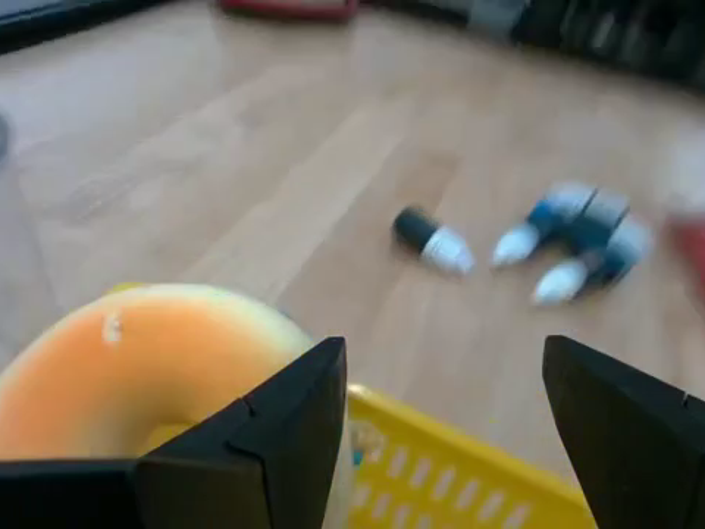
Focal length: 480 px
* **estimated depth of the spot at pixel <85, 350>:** 11.6 centimetres
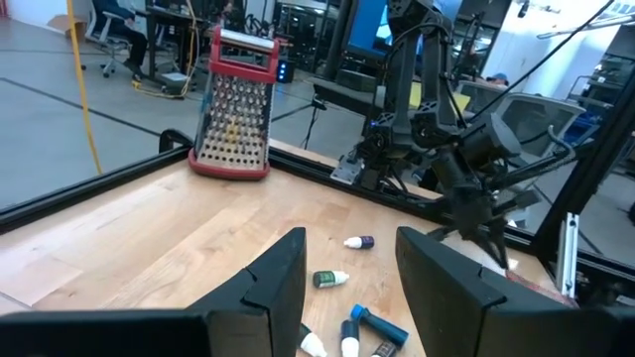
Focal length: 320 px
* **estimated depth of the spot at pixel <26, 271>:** 32.4 centimetres
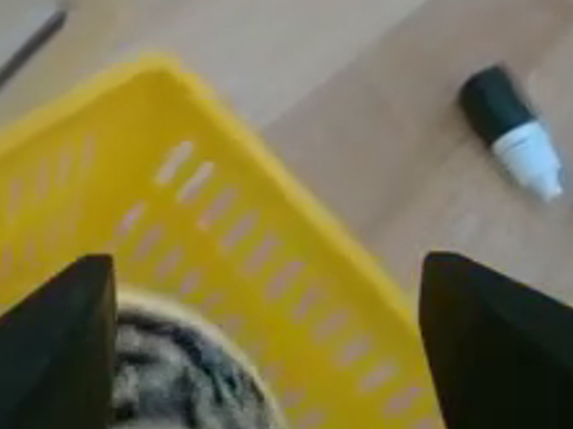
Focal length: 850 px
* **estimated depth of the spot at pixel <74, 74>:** 23.8 centimetres
